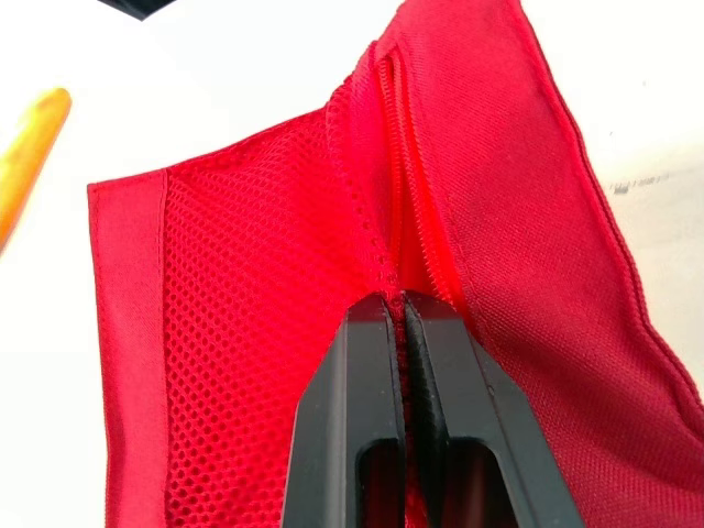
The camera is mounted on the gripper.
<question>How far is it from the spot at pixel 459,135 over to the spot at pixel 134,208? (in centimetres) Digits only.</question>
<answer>11.4</answer>
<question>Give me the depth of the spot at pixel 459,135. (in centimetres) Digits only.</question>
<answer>10.4</answer>
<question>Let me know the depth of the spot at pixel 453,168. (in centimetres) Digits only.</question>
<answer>10.2</answer>
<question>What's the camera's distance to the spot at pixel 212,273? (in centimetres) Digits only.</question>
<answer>12.8</answer>
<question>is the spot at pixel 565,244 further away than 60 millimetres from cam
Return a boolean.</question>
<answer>true</answer>
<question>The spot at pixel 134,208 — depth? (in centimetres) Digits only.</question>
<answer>15.2</answer>
